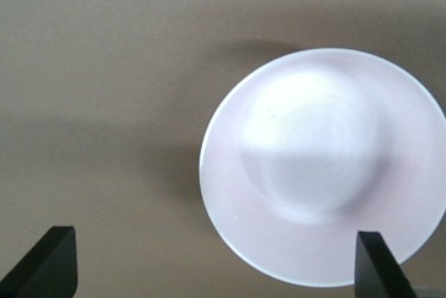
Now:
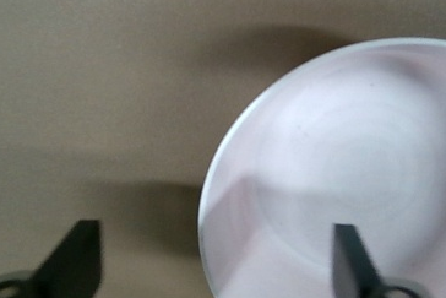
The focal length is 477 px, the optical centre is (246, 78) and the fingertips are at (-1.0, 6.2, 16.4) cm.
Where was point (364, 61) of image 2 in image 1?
[312, 63]
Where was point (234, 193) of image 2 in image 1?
[223, 153]
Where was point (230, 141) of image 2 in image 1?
[219, 115]
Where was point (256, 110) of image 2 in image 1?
[236, 96]
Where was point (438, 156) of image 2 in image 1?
[366, 131]
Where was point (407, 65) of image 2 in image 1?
[342, 66]
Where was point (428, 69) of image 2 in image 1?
[356, 69]
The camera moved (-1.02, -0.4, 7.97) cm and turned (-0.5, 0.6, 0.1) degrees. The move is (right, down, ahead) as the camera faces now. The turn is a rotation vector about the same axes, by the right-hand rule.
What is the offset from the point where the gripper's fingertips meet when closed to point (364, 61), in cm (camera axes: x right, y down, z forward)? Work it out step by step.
In image 1: (312, 63)
Lens distortion: small
Corrected for the turn = (312, 63) rotated by (0.5, -0.6, -0.1) degrees = (307, 59)
Disparity in x = 307 - 364 = -57 px
Pixels from centre = 307 - 246 = 61 px
Depth = (focal length * move right - pixels from centre * move ahead) / disparity = (477 * (-1.02) - 61 * 7.97) / (-57) = (-486.54 - 486.17) / (-57) = -972.71 / (-57) = 17.1 cm
Right of the camera = (x - centre x) * depth / focal length = (364 - 246) * 17.1 / 477 = 4.2 cm
Down from the camera = (y - centre y) * depth / focal length = (61 - 78) * 17.1 / 477 = -0.6 cm
Offset = (right, down, depth) - fingertips = (4.2, -0.6, 17.1) - (-1.0, 6.2, 16.4) = (5.2, -6.8, 0.7) cm
Between the fingers? no
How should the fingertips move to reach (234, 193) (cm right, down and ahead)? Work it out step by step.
In image 1: (223, 153)
Lens distortion: small
Corrected for the turn = (223, 153) rotated by (0.5, -0.6, -0.1) degrees = (218, 149)
Disparity in y = 149 - 193 = -44 px
Pixels from centre = 149 - 78 = 71 px
Depth = (focal length * move down - pixels from centre * move ahead) / disparity = (477 * (-0.4) - 71 * 7.97) / (-44) = (-190.8 - 565.87) / (-44) = -756.67 / (-44) = 17.2 cm
Right of the camera = (x - centre x) * depth / focal length = (234 - 246) * 17.2 / 477 = -0.4 cm
Down from the camera = (y - centre y) * depth / focal length = (193 - 78) * 17.2 / 477 = 4.1 cm
Offset = (right, down, depth) - fingertips = (-0.4, 4.1, 17.2) - (-1.0, 6.2, 16.4) = (0.6, -2.1, 0.8) cm
Between the fingers? no
